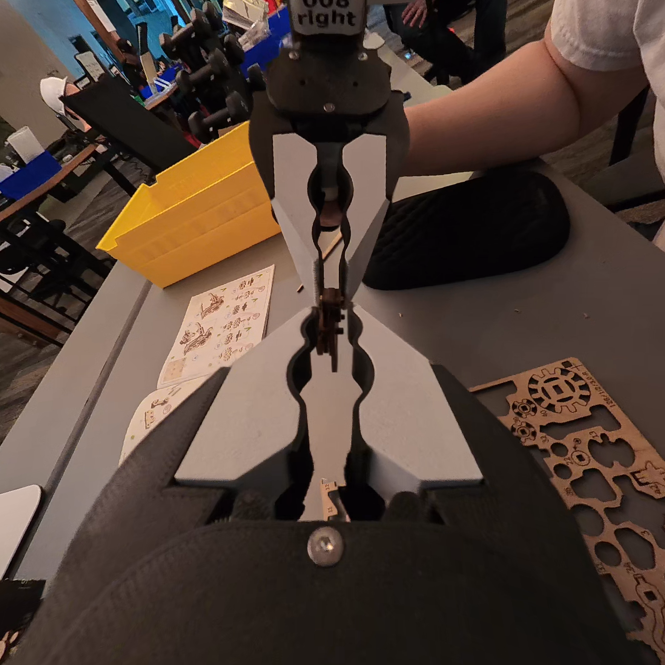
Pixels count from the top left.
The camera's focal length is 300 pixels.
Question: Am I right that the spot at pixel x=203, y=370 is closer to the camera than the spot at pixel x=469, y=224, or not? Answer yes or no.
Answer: No

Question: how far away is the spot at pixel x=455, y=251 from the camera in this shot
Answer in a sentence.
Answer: I'd say 262 millimeters.

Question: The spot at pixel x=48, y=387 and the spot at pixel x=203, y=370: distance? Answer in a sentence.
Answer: I get 329 millimeters.

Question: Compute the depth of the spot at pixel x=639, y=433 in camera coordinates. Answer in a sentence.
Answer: I'd estimate 156 millimeters.

